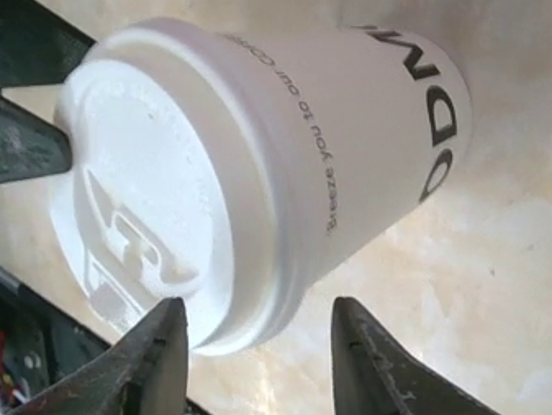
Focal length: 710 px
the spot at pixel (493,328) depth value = 26 cm.
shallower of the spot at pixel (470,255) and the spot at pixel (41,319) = The spot at pixel (470,255).
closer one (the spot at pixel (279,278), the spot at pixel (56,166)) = The spot at pixel (279,278).
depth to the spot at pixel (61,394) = 9 cm.
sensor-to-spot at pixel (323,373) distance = 33 cm.
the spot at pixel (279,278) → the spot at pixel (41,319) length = 42 cm.
